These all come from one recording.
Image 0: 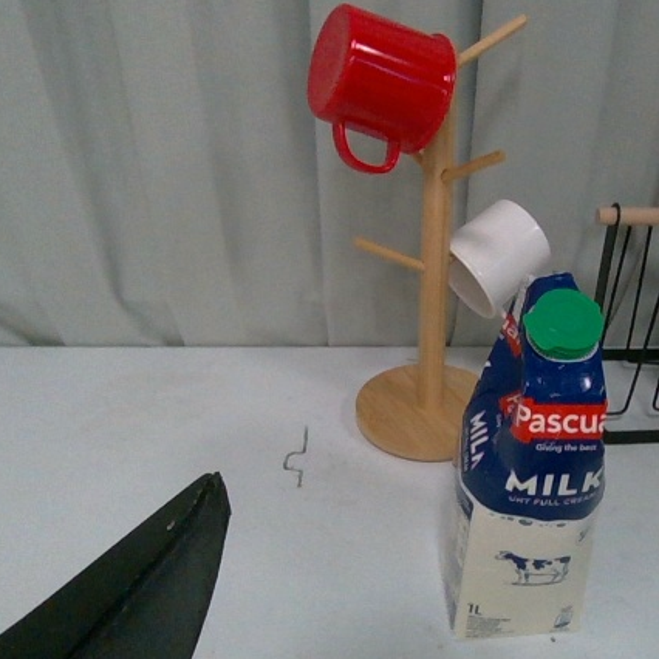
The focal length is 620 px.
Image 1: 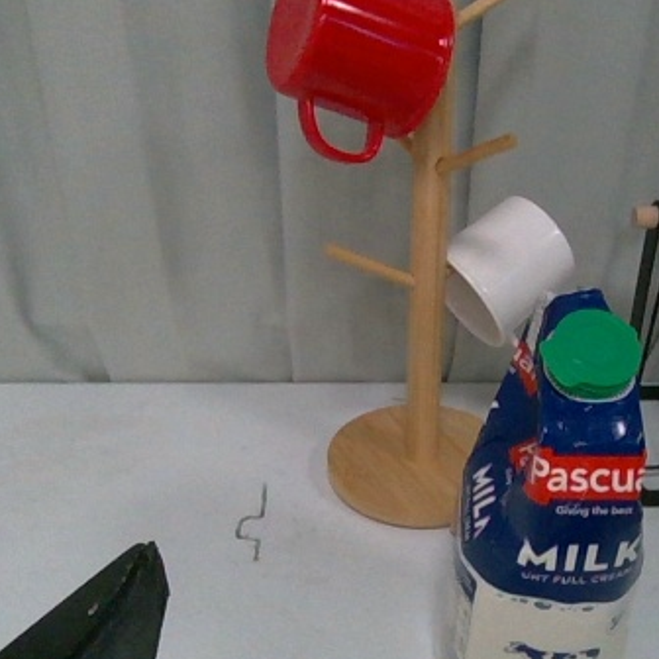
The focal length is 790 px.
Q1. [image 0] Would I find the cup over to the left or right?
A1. right

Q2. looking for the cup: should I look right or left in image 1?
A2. right

